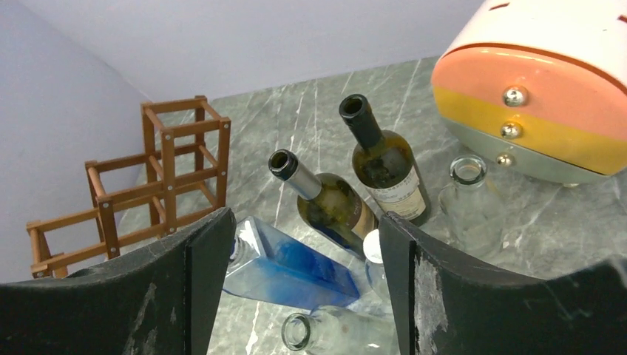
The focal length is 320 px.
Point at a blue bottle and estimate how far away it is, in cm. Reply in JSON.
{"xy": [279, 273], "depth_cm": 32.8}
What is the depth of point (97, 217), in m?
0.62
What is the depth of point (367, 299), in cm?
50.7
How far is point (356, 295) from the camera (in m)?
0.50
